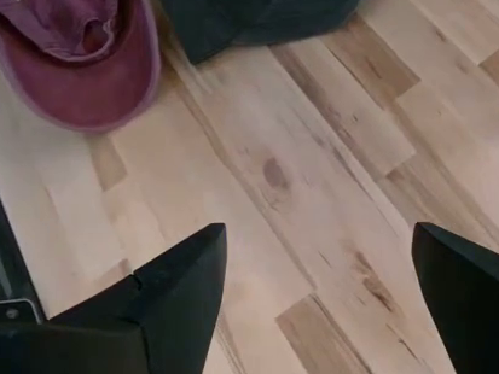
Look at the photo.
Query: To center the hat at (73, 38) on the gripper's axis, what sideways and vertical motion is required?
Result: left by 24.8 centimeters and up by 4.3 centimeters
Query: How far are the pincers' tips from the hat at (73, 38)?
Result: 43.2 centimeters
